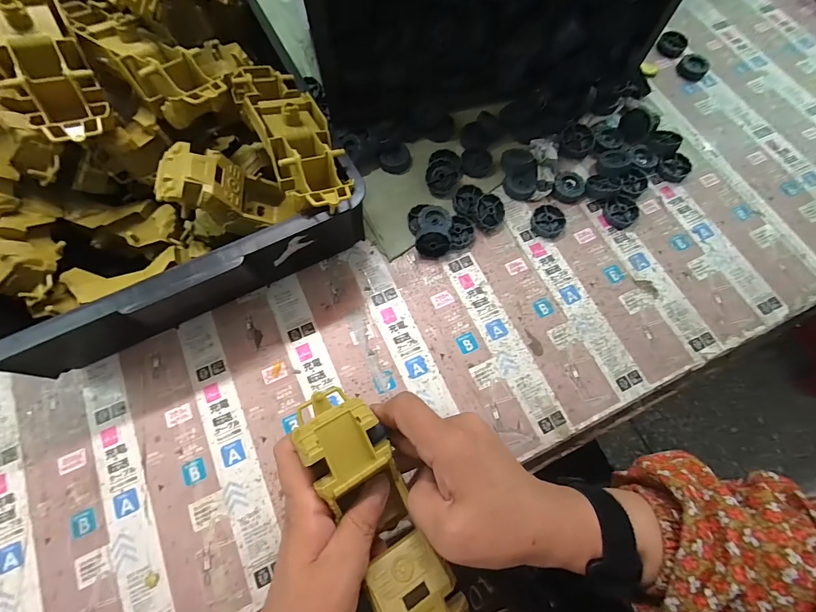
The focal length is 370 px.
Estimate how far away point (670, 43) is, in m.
0.53
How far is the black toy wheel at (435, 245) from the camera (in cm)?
40.8
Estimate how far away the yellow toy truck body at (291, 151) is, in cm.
32.3
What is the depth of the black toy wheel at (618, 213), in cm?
43.9
